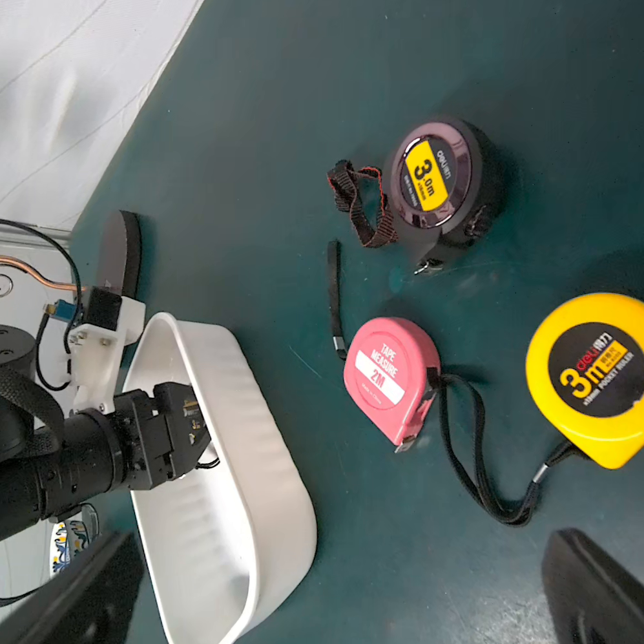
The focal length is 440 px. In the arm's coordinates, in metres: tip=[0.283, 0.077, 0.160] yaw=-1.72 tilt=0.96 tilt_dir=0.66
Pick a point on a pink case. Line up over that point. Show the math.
Pink case: pixel (393, 353)
Spot straight below the gripper: (568, 467)
Error right in the picture ≈ -0.084 m
Error up in the picture ≈ 0.051 m
Picture right, in the arm's axes = (cos(yaw), sin(yaw)) = (cos(-1.72), sin(-1.72)) = (-0.149, -0.989)
Picture up, in the arm's axes = (-sin(yaw), cos(yaw)) = (0.989, -0.149)
Move = error right × picture right + error up × picture up = -0.084 × (-0.149, -0.989) + 0.051 × (0.989, -0.149) = (0.063, 0.075) m
New position = tip + move = (0.283, 0.077) + (0.063, 0.075) = (0.346, 0.152) m
Length of the move = √(0.063² + 0.075²) = 0.098 m
Lined up already (within 0.02 m)? 0.098 ≥ 0.02, so no
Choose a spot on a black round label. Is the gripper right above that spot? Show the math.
Black round label: pixel (599, 369)
Spot straight below the gripper: (568, 467)
Error right in the picture ≈ 0.023 m
Error up in the picture ≈ 0.041 m
Picture right, in the arm's axes = (cos(yaw), sin(yaw)) = (cos(-1.72), sin(-1.72)) = (-0.149, -0.989)
Picture up, in the arm's axes = (-sin(yaw), cos(yaw)) = (0.989, -0.149)
Move = error right × picture right + error up × picture up = 0.023 × (-0.149, -0.989) + 0.041 × (0.989, -0.149) = (0.037, -0.029) m
New position = tip + move = (0.283, 0.077) + (0.037, -0.029) = (0.320, 0.048) m
Length of the move = √(0.037² + (-0.029)²) = 0.047 m
Lined up (within 0.02 m)? 0.047 ≥ 0.02, so no
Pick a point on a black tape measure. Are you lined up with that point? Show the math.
Black tape measure: pixel (440, 197)
Spot straight below the gripper: (568, 467)
Error right in the picture ≈ -0.038 m
Error up in the picture ≈ 0.121 m
Picture right, in the arm's axes = (cos(yaw), sin(yaw)) = (cos(-1.72), sin(-1.72)) = (-0.149, -0.989)
Picture up, in the arm's axes = (-sin(yaw), cos(yaw)) = (0.989, -0.149)
Move = error right × picture right + error up × picture up = -0.038 × (-0.149, -0.989) + 0.121 × (0.989, -0.149) = (0.125, 0.020) m
New position = tip + move = (0.283, 0.077) + (0.125, 0.020) = (0.408, 0.097) m
Length of the move = √(0.125² + 0.020²) = 0.127 m
Lined up (within 0.02 m)? 0.127 ≥ 0.02, so no
